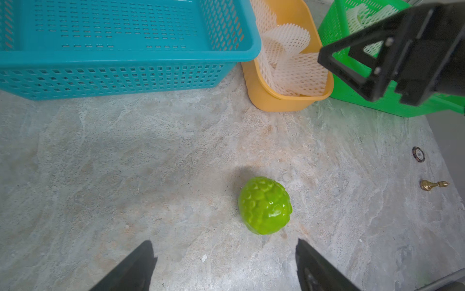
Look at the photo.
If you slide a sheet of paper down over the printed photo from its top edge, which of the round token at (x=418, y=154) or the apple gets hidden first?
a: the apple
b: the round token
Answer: b
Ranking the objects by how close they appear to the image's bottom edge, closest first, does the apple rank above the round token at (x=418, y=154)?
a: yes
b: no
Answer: a
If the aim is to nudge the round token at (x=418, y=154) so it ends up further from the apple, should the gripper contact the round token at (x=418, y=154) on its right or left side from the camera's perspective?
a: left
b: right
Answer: a
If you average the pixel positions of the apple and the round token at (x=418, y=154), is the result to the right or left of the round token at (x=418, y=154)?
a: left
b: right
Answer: a
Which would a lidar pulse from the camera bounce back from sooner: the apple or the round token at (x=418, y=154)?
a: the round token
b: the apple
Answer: b
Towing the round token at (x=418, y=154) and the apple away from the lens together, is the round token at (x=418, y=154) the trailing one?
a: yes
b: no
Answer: b
